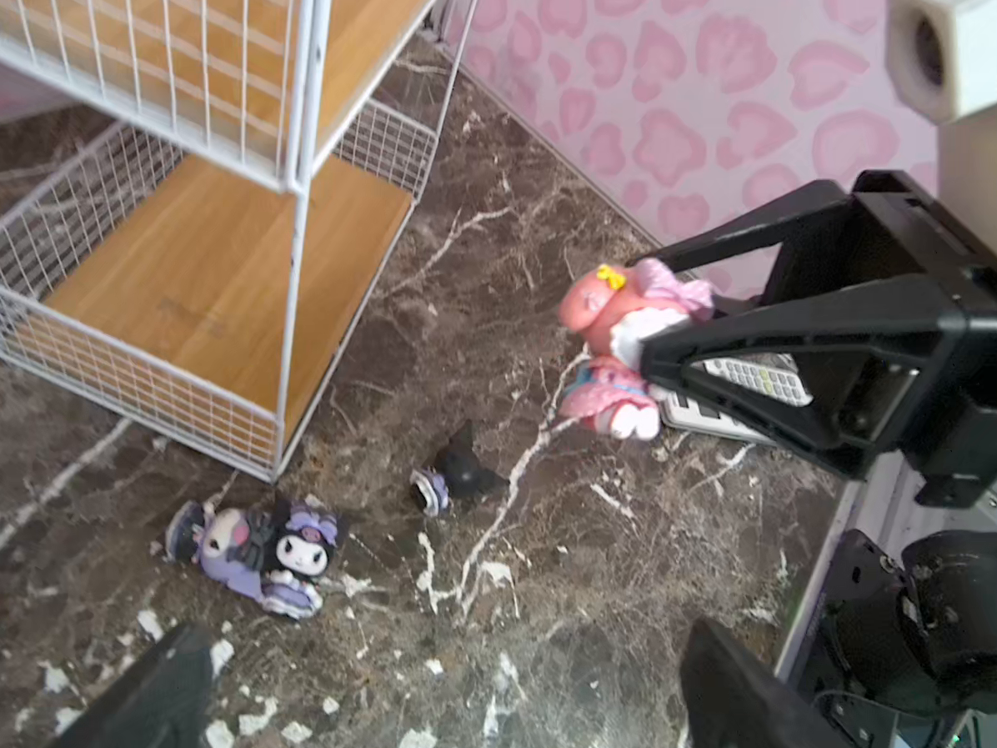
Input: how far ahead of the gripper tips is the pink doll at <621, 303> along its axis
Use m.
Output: 0.12
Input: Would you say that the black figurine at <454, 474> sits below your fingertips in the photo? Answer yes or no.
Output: no
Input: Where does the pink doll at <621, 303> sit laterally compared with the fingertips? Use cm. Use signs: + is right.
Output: 6
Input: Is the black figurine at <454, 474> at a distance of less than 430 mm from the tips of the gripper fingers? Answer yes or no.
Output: yes
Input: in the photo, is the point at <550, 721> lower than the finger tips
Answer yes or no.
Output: yes
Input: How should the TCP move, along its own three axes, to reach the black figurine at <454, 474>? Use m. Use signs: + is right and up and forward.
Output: [0.01, -0.17, 0.24]
